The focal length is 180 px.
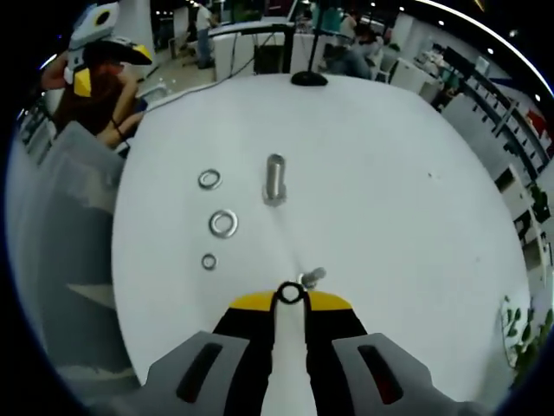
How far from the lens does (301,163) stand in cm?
26.8

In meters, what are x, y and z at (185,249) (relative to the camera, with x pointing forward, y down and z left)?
(0.192, 0.045, 0.115)

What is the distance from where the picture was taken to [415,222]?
235mm

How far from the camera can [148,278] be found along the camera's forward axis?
167mm

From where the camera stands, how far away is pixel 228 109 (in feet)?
1.104

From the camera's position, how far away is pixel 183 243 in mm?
194

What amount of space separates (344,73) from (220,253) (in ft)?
6.644

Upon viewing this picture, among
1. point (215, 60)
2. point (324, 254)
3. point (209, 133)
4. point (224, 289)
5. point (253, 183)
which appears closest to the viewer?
point (224, 289)

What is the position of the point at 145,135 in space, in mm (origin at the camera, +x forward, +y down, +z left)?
(292, -164, 299)

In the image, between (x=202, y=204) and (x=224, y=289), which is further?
(x=202, y=204)

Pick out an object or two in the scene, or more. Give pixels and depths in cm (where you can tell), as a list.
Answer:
- loose small washer (209,261): 18.8 cm
- small bolt (312,276)
- large bolt (274,179): 19.4 cm

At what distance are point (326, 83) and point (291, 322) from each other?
1.860 feet

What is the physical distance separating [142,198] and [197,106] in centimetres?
25.8

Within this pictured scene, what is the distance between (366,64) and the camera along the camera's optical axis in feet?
4.269

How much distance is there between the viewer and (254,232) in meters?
0.209

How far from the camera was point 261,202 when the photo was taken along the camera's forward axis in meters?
0.231

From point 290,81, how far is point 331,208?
1.374ft
